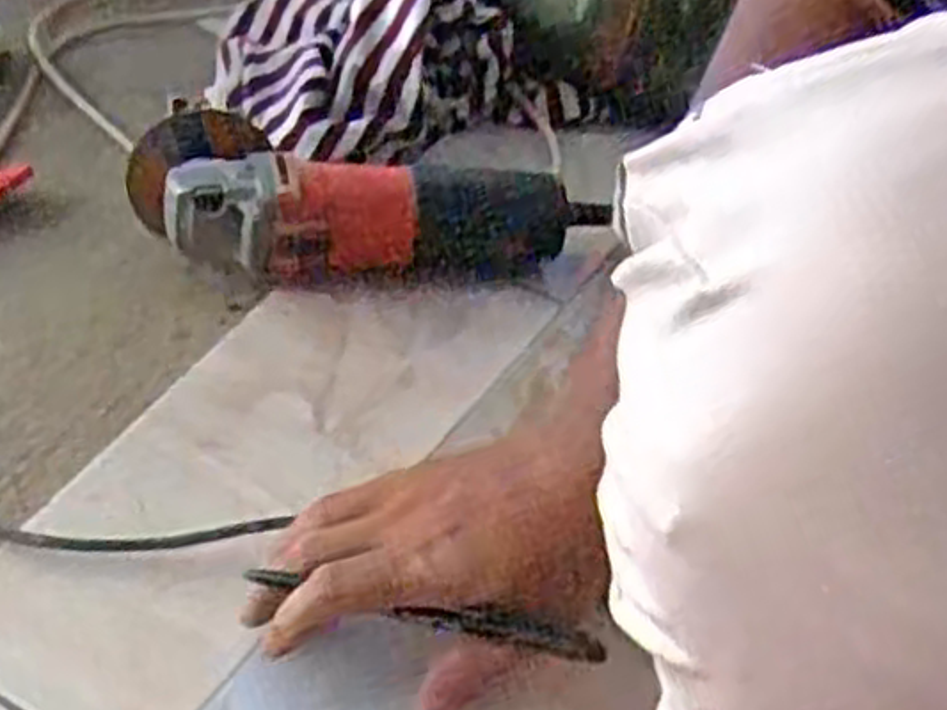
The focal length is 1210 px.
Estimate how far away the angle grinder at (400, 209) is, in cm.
77.2
